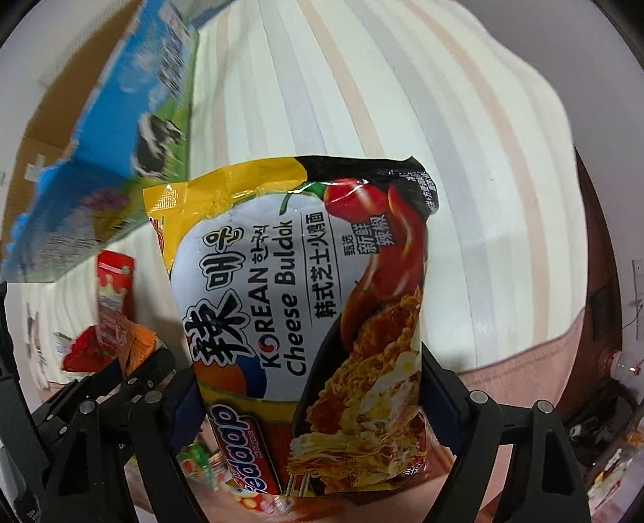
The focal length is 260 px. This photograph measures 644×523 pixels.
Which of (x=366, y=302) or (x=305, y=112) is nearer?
(x=366, y=302)

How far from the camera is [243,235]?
7.9 centimetres

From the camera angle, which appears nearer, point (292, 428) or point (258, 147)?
point (292, 428)

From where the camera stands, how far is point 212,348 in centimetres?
7.5

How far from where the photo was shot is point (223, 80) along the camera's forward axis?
0.656ft

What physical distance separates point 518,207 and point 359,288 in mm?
152

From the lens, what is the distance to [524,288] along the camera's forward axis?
13.7 centimetres

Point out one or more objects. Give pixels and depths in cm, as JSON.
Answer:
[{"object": "yellow Korean cheese noodle packet", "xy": [300, 306], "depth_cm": 7.6}, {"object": "striped cream cloth", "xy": [379, 93], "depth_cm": 16.7}]

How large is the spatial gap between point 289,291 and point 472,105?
0.20m

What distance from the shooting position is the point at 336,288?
7.7 centimetres

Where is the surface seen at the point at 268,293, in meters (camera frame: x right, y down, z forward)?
(-0.016, 0.010, 0.076)

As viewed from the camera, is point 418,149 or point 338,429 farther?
point 418,149

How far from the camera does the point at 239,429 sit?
2.95 inches

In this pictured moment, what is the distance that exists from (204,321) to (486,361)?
17.1cm

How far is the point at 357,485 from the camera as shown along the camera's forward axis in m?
0.08

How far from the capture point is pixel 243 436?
75 millimetres

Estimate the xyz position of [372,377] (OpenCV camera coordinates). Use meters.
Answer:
(0.017, 0.038, 0.078)

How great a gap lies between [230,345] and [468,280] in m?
0.14
